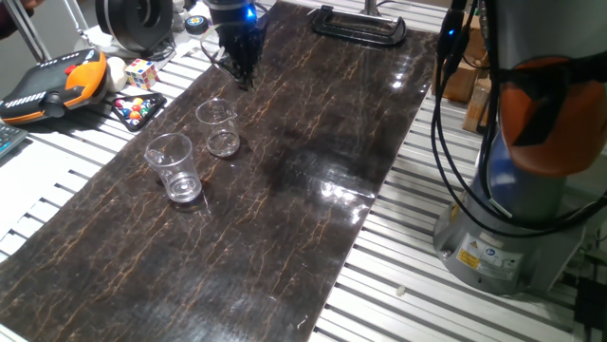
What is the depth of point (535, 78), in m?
0.47
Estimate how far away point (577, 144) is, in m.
0.47
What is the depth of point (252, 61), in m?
0.81
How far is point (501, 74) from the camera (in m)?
0.50
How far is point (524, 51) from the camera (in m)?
0.47
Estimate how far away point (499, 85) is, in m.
0.51
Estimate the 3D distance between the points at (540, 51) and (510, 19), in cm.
4.7
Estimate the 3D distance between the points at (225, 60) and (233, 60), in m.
0.04
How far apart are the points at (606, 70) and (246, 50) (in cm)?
54.5
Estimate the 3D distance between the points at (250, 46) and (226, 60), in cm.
5.8
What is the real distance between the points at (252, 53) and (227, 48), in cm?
6.4
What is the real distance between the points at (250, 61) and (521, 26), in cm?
47.6
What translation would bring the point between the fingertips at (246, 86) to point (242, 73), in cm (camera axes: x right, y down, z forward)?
-0.1, -1.6, -4.6
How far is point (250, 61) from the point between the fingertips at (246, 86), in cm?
5.7
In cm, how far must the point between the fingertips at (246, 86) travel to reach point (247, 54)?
6.9
